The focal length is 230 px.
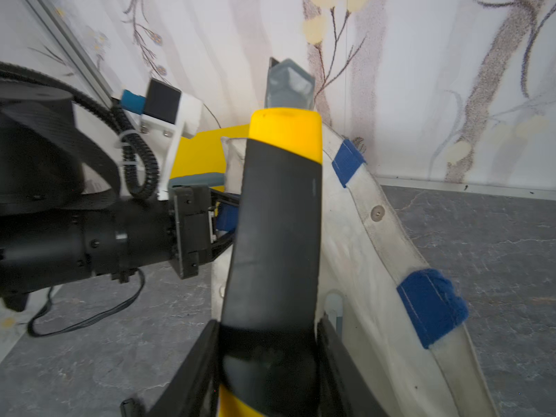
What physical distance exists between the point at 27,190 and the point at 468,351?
0.260 m

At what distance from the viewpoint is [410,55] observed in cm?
36.8

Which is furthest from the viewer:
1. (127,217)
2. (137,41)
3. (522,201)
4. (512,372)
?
(137,41)

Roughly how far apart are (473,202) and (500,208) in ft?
0.124

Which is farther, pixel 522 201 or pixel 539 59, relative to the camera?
pixel 522 201

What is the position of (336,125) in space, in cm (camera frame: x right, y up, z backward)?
(11.8, 15.8, -48.5)

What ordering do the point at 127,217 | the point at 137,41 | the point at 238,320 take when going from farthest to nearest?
the point at 137,41 → the point at 127,217 → the point at 238,320

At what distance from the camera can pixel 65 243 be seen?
0.476 ft

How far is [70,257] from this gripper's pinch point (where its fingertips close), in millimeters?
143

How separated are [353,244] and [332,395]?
7.25 inches

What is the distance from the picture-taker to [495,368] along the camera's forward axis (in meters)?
0.309

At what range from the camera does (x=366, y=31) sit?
0.362 meters

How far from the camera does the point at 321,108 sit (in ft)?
1.536

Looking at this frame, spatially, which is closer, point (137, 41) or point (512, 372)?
point (512, 372)

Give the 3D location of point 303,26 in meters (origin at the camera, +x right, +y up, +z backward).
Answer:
(0.041, 0.278, -0.381)

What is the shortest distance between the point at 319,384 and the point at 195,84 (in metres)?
0.571

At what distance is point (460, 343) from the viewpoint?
14.0 centimetres

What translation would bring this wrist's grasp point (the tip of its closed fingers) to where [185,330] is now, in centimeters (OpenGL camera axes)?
(-15.8, -15.0, -30.9)

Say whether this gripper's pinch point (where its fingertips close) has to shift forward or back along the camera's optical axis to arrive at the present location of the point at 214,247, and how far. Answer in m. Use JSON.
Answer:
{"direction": "forward", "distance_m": 0.106}

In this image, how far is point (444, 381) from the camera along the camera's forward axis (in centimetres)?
14.5

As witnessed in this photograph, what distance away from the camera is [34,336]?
453 mm

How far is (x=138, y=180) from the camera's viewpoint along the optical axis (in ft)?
0.603

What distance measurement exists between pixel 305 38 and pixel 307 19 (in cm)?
2.4

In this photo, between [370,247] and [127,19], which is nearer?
[370,247]

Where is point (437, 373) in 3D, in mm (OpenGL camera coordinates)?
(95, -93, -149)

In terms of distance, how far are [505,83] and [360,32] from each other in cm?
22.2

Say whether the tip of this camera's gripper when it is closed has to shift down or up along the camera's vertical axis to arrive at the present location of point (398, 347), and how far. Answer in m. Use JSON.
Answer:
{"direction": "down", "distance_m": 0.046}
